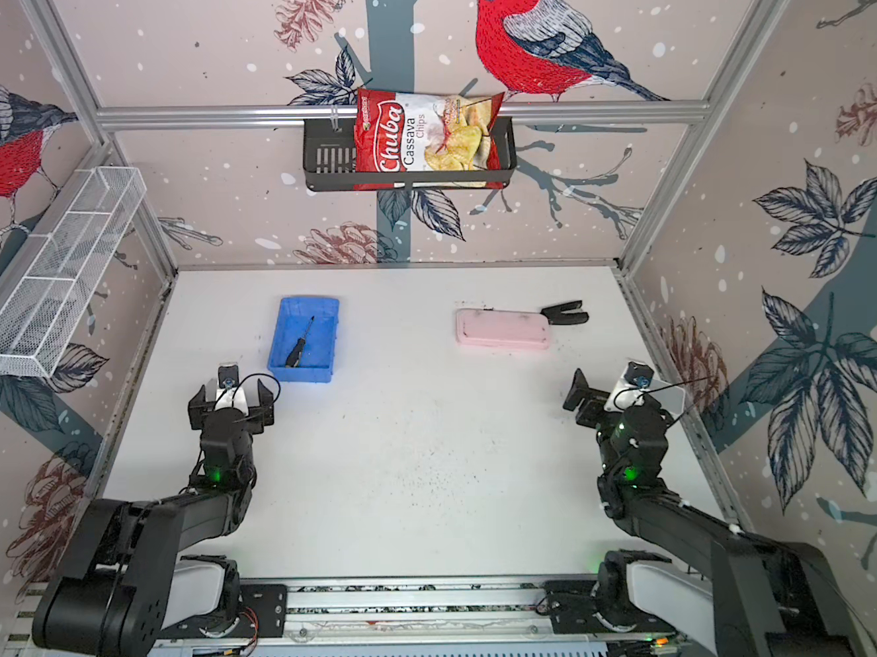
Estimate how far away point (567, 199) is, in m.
1.139
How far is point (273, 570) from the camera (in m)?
0.819
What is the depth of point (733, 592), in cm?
43.7
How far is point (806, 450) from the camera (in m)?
0.759
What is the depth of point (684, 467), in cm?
90.9
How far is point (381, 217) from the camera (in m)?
1.173
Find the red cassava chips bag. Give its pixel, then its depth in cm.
(399, 130), 88.6 cm
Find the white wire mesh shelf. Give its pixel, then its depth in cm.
(64, 260), 81.4 cm
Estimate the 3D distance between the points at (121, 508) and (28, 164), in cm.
62.3
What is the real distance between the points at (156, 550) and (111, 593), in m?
0.047
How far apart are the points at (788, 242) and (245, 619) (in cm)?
104.3
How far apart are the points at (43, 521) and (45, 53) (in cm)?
80.1
